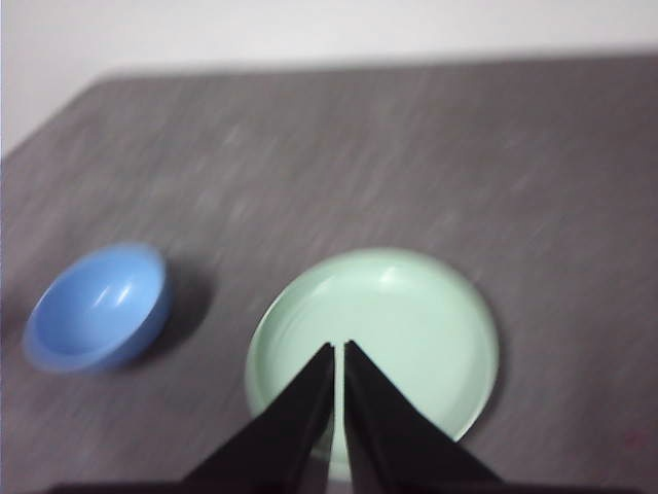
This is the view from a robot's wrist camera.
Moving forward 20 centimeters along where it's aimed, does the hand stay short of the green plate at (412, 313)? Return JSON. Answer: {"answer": true}
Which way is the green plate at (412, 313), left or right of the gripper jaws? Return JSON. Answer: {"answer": "right"}
